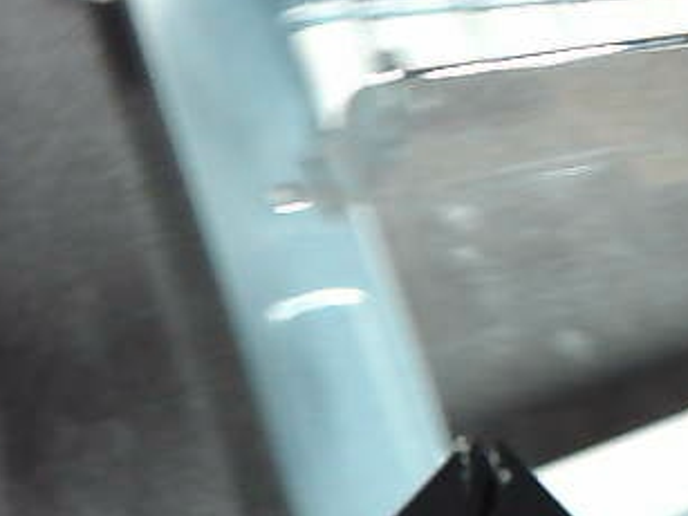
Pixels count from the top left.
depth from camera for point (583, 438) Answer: about 10.1 inches
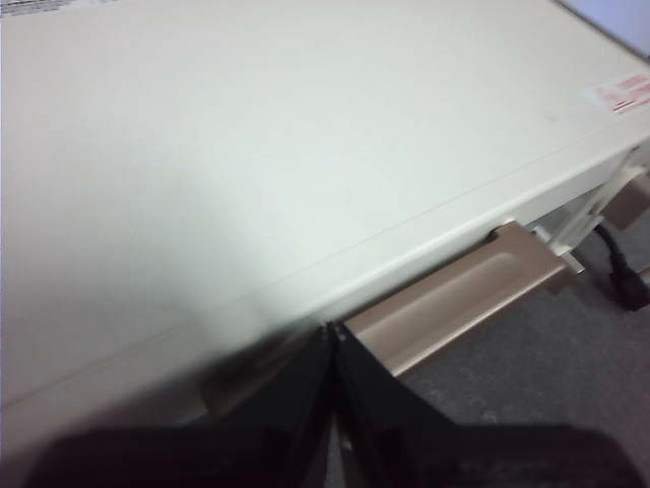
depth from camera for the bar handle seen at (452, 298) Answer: about 6.7 inches
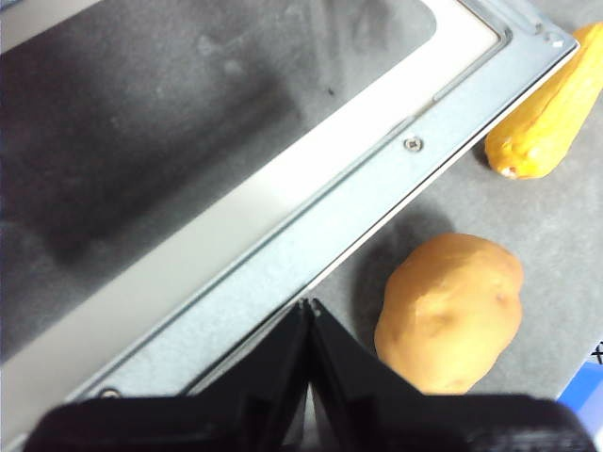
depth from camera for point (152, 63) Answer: about 8.6 inches
